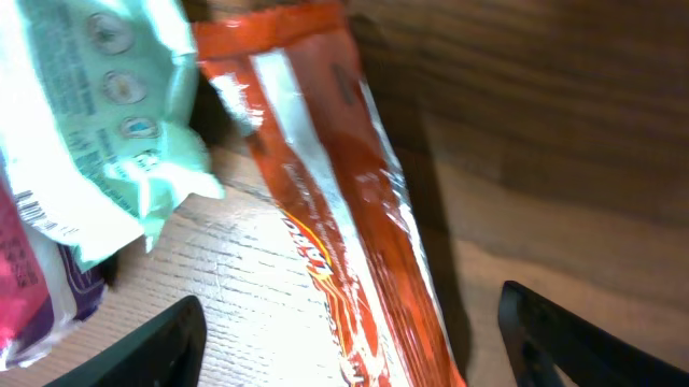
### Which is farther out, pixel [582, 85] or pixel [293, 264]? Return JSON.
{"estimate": "pixel [293, 264]"}

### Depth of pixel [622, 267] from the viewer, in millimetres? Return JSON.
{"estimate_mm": 130}

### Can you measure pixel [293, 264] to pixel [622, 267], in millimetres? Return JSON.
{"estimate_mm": 127}

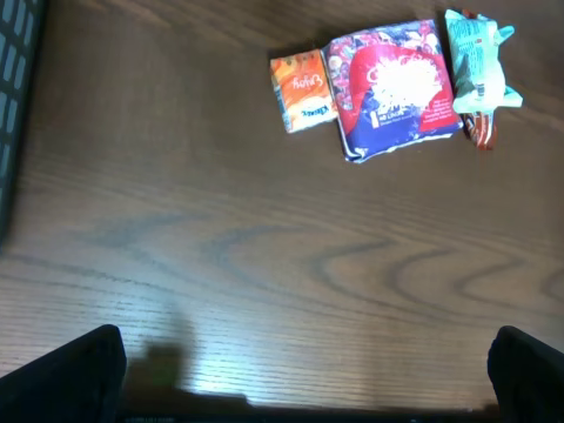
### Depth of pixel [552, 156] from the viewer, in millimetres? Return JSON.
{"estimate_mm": 493}

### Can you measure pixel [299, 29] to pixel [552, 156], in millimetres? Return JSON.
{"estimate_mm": 378}

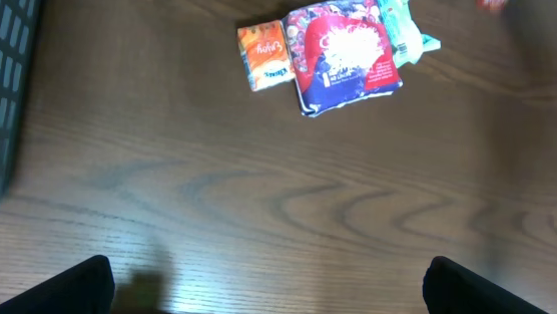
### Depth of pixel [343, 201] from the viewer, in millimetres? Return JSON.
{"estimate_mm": 457}

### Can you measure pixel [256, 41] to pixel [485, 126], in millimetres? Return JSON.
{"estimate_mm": 397}

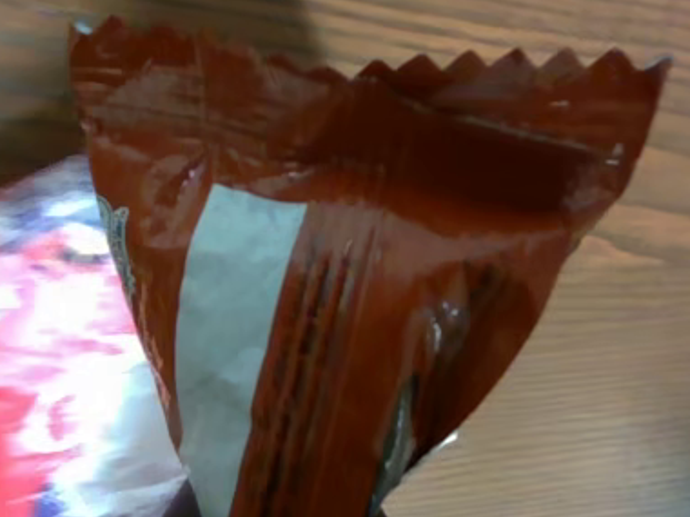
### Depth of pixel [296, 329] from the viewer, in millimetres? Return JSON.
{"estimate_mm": 69}

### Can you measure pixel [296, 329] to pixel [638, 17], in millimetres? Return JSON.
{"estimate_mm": 228}

